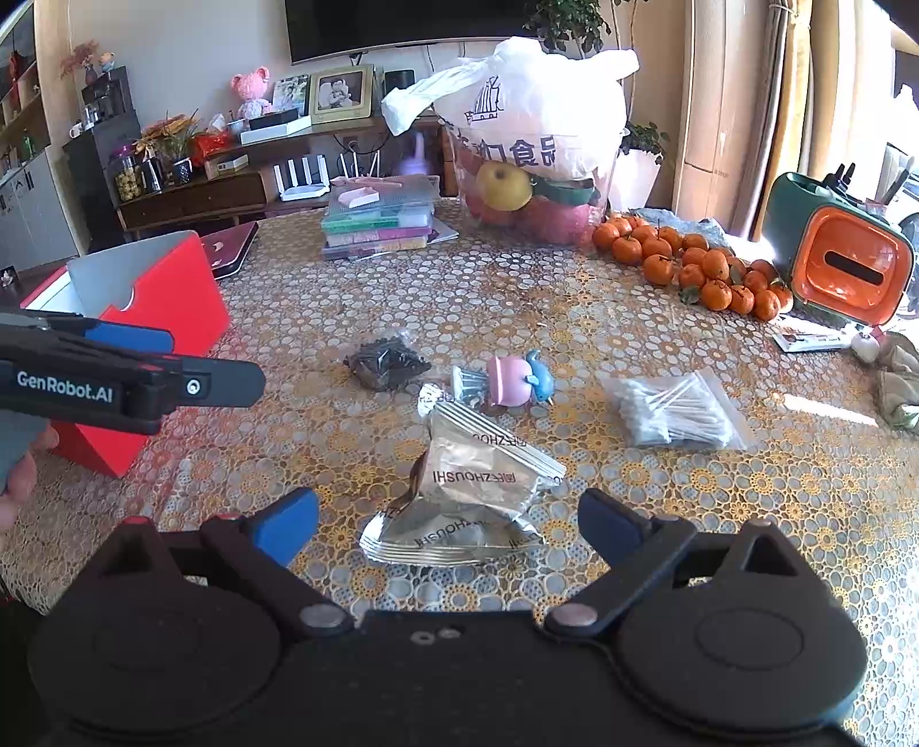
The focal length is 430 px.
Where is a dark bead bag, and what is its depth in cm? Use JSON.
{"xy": [386, 364], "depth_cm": 30.7}
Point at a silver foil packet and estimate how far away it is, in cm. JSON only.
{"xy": [466, 495], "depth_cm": 20.6}
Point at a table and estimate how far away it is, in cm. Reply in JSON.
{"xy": [603, 299], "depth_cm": 39.9}
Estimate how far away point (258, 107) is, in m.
1.607
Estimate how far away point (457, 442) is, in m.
0.227
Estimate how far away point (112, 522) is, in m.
0.233
